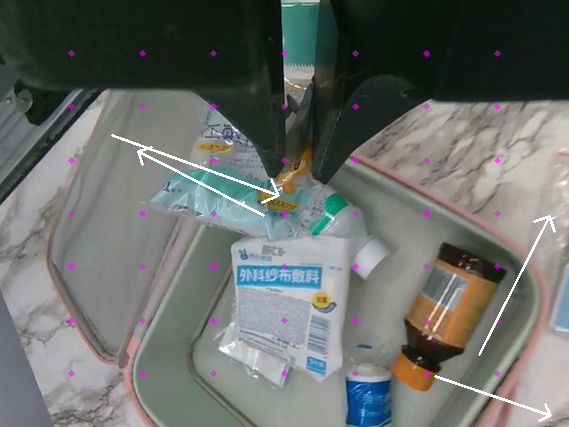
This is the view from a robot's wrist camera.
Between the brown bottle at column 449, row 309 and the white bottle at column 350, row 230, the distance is 85 millimeters.
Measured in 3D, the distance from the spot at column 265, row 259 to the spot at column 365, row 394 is 120 millimeters.
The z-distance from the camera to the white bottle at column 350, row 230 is 304 millimeters.
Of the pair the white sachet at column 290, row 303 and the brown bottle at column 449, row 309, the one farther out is the white sachet.
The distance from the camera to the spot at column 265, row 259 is 318 millimeters.
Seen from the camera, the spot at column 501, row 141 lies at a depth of 310 millimeters.
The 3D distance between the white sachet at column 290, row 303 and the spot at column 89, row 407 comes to 293 millimeters.
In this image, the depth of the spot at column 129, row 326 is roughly 333 millimeters.
